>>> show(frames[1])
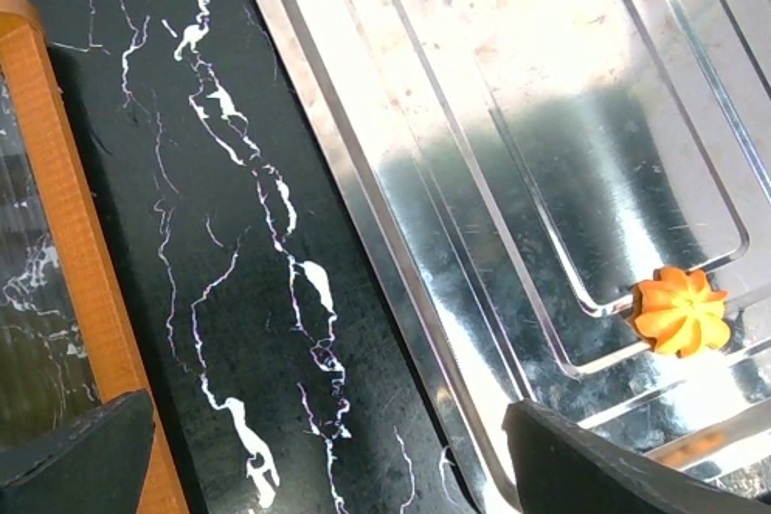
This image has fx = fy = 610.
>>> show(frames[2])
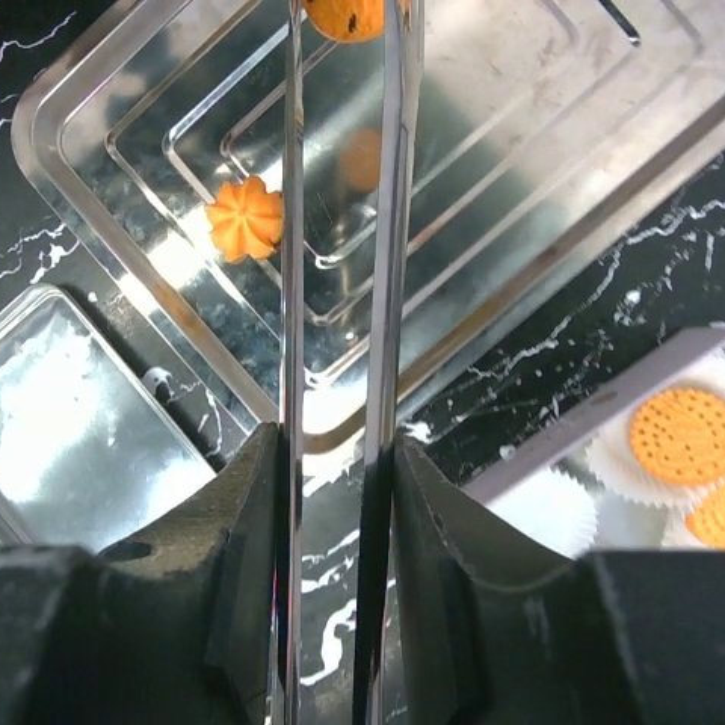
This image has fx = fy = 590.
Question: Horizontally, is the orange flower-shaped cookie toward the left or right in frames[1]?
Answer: Right

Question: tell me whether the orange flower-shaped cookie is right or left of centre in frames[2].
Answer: Left

